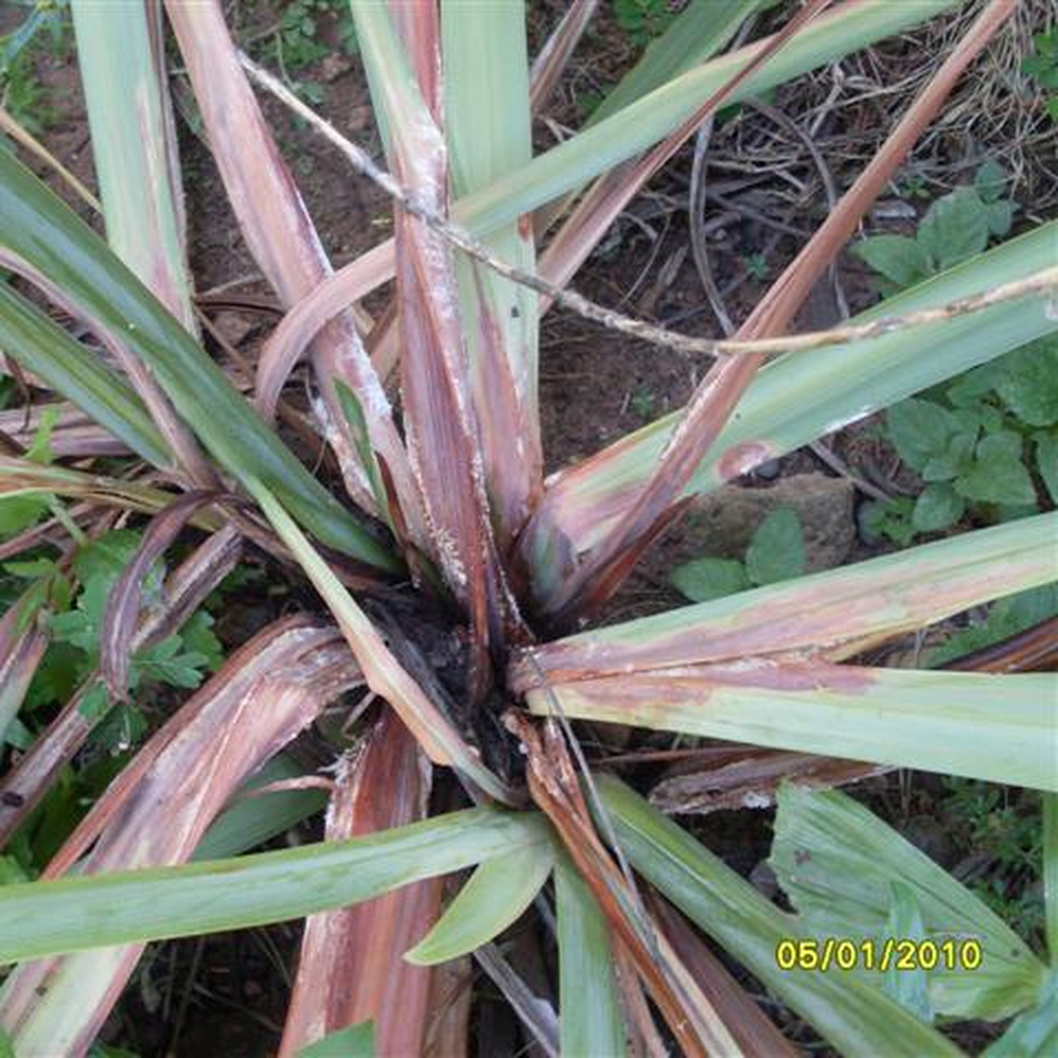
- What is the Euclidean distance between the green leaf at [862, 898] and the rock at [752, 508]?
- About 29.8 cm.
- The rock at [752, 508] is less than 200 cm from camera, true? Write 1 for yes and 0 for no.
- 1
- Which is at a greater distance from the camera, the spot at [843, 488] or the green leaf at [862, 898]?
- The spot at [843, 488].
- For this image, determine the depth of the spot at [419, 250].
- About 82.5 cm.
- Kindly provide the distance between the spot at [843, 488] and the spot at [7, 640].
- About 44.9 cm.
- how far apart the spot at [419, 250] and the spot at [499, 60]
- About 8.8 cm.
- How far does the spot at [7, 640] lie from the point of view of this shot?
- About 89.3 cm.
